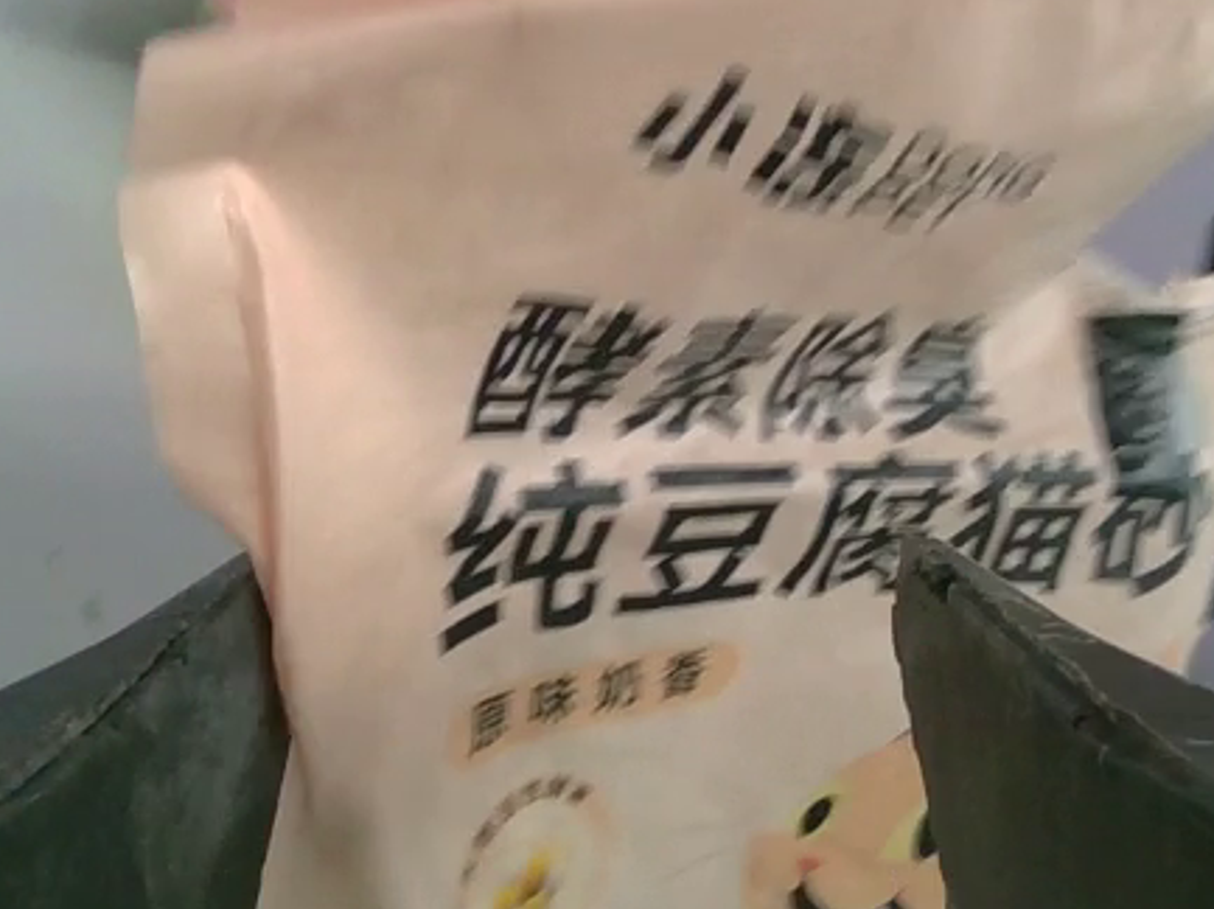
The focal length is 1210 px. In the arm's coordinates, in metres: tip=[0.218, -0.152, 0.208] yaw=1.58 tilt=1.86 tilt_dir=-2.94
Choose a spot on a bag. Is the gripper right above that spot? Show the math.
Bag: at (677, 113)
Spot straight below the gripper: (568, 609)
Gap right in the picture ≈ -0.022 m (measured parallel to the ground, though from here the point appears right of the landing spot)
Gap up in the picture ≈ 0.003 m
Picture right, in the arm's axes = (cos(yaw), sin(yaw)) = (cos(1.58), sin(1.58)) = (-0.009, 1.000)
Picture up, in the arm's axes = (-sin(yaw), cos(yaw)) = (-1.000, -0.009)
Move = gap right × picture right + gap up × picture up = -0.022 × (-0.009, 1.000) + 0.003 × (-1.000, -0.009) = (-0.003, -0.022) m
Target = tip + move = (0.218, -0.152) + (-0.003, -0.022) = (0.215, -0.174) m
Distance to move = √((-0.003)² + (-0.022)²) = 0.022 m
Lined up (within 0.02 m)? 0.022 ≥ 0.02, so no
